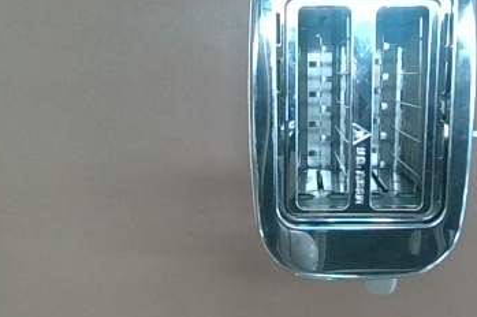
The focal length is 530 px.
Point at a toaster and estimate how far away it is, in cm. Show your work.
Location: (358, 94)
Endpoints: (250, 105), (474, 105)
Apparent span = 474 - 250 = 224 px
True span: about 15.4 cm
Distance = focal length * true span / apparent span = 530 * 15.4 / 224 = 36.4 cm
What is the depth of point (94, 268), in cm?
57.6
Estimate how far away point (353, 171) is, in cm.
37.7
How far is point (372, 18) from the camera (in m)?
0.353
